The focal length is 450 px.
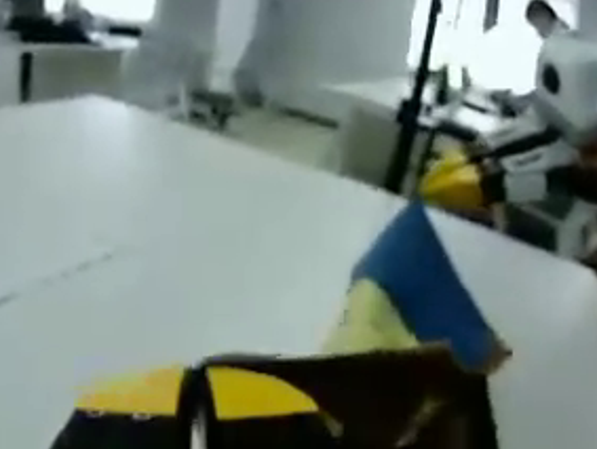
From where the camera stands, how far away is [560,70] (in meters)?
0.273

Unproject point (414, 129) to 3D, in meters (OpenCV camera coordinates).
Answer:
(0.265, -0.202, 0.964)

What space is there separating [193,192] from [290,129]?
380.3cm

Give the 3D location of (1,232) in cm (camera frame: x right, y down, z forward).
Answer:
(-30.4, 1.5, 39.0)

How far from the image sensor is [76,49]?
7.401 feet

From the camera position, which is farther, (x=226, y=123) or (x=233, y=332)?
(x=226, y=123)

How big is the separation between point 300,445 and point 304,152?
3.664m

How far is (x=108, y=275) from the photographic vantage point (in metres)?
0.390

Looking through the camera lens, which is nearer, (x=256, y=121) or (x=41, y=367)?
(x=41, y=367)

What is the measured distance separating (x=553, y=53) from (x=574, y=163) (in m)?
0.080

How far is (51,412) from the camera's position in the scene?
0.236 meters

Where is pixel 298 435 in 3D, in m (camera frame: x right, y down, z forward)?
(0.002, 0.042, 0.083)

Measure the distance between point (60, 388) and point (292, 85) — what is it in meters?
4.650

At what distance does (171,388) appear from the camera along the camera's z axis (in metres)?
0.097

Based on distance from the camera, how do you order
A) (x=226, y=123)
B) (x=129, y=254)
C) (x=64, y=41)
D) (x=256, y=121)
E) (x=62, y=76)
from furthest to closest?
(x=256, y=121) → (x=226, y=123) → (x=62, y=76) → (x=64, y=41) → (x=129, y=254)

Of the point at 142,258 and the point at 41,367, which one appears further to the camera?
the point at 142,258

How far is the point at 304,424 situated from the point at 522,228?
1685mm

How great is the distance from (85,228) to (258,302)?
20.9cm

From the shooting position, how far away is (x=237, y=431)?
0.084m

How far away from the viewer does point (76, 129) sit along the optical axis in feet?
2.485

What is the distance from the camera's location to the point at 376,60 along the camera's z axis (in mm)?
4239

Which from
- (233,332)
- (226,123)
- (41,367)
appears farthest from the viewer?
(226,123)

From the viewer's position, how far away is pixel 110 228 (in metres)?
0.465
